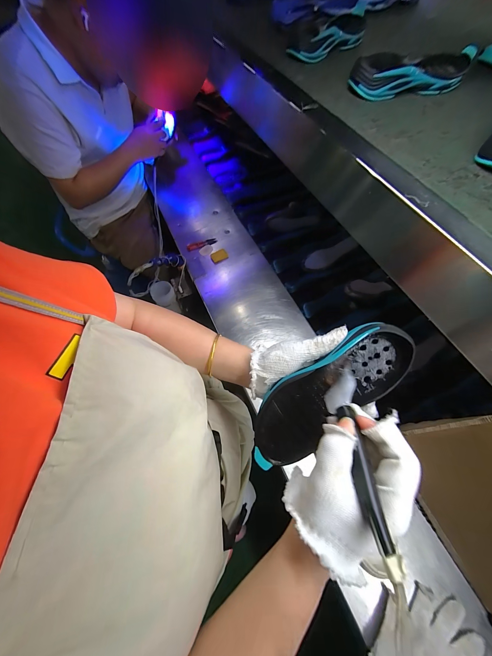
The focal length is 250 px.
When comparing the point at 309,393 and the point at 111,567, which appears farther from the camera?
the point at 309,393

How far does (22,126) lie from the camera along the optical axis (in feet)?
2.134

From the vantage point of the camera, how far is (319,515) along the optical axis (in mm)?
184

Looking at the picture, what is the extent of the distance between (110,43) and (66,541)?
1725 millimetres

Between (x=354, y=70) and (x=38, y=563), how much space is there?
0.667 metres

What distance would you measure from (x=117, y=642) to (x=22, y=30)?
1.137 metres

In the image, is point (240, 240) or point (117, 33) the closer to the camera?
point (240, 240)

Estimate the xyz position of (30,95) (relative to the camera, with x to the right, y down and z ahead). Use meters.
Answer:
(-0.551, -0.596, 0.617)

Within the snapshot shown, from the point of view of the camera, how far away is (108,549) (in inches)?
5.95

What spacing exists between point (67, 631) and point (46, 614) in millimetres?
14

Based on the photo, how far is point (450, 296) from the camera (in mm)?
573

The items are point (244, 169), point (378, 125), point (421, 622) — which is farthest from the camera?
point (244, 169)

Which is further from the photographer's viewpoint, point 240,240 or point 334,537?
point 240,240

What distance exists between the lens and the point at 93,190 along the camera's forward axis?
31.11 inches

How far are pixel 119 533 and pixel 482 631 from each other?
674 millimetres

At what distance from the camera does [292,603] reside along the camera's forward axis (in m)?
0.185

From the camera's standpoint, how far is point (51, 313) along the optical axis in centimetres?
18.6

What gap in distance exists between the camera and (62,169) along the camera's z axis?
721 millimetres

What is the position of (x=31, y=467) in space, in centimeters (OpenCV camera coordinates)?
(-11.5, 7.4, 13.5)

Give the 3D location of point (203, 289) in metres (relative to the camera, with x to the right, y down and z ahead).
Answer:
(-0.129, -0.120, 0.755)

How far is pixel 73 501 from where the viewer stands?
5.67 inches

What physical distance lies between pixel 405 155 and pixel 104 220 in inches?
41.02

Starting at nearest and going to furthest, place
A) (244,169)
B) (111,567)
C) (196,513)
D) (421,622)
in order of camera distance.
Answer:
(111,567) < (196,513) < (421,622) < (244,169)
